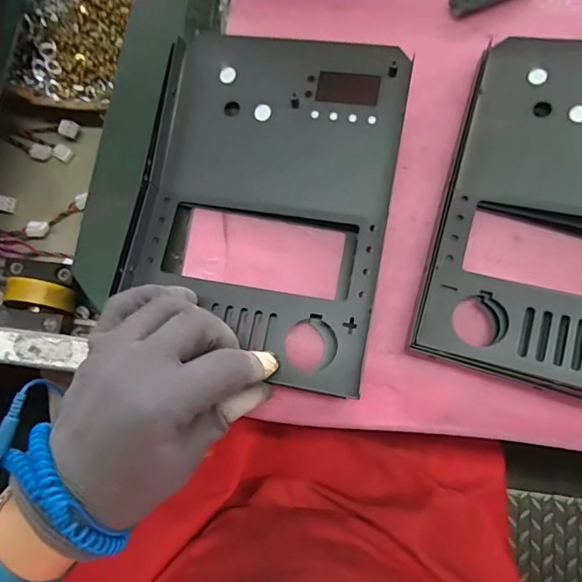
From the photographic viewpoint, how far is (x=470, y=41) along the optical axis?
12.91 inches

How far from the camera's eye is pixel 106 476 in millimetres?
217

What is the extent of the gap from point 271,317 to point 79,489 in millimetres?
132

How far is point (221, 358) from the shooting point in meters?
0.231

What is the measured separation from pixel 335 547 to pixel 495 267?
257mm

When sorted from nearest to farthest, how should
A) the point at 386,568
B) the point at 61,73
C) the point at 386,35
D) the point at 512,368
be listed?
the point at 512,368, the point at 386,35, the point at 386,568, the point at 61,73

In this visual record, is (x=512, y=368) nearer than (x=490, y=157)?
Yes

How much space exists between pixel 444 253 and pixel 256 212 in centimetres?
12.2

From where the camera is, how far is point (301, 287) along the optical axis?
0.979ft

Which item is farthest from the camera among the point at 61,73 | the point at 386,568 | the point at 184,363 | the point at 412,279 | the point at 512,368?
the point at 61,73

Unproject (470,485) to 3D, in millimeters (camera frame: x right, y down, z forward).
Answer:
(165, 179, 434)

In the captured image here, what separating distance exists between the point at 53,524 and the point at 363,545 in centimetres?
26.7

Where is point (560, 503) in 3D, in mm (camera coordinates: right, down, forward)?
(546, 431, 958)

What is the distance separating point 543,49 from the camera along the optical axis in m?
0.303

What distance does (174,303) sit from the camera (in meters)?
0.240

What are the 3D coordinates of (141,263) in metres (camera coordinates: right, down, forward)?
(-0.094, -0.017, 0.298)

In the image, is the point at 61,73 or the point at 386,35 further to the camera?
the point at 61,73

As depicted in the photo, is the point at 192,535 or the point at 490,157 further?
the point at 192,535

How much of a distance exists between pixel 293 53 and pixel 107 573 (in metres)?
0.465

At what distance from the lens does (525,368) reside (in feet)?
0.854

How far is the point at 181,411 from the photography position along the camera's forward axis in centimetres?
21.4

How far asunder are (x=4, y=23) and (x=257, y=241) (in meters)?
0.254

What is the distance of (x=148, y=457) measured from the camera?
0.697 ft
